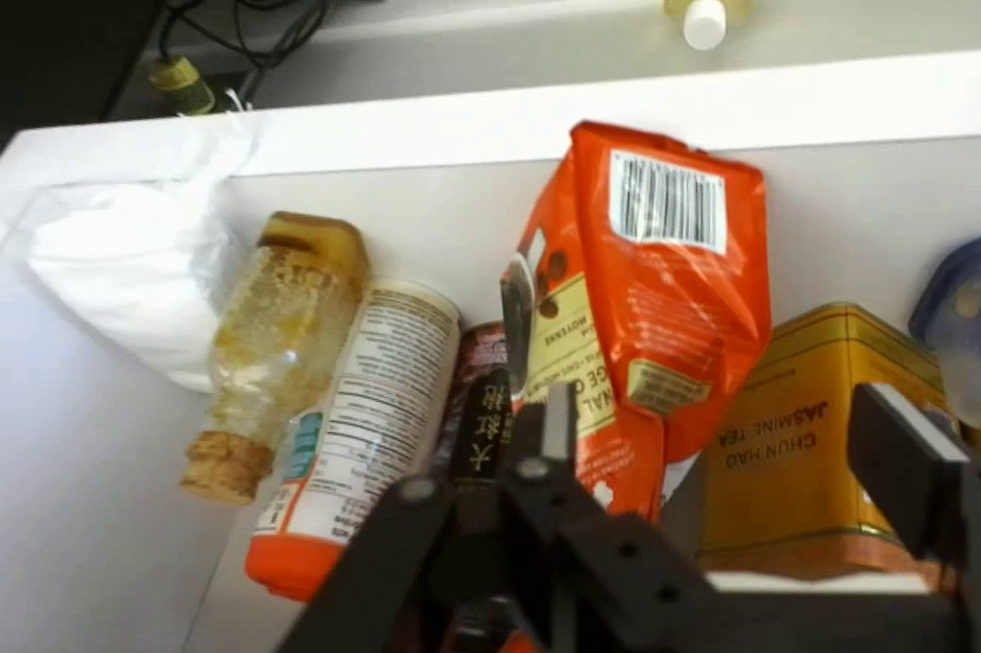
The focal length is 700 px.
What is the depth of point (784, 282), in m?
0.291
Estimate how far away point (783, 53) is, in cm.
53.6
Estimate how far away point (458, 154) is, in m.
0.265
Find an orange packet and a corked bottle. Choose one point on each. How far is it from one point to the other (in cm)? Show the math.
Orange packet: pixel (634, 281), depth ≈ 20.9 cm
Corked bottle: pixel (280, 337), depth ≈ 27.6 cm
Offset across the image ≈ 13.5 cm
Depth offset = 27.6 - 20.9 = 6.7 cm
Straight-line distance = √(offset across the image² + depth offset²) = √(13.5² + 6.7²) = 15.1 cm
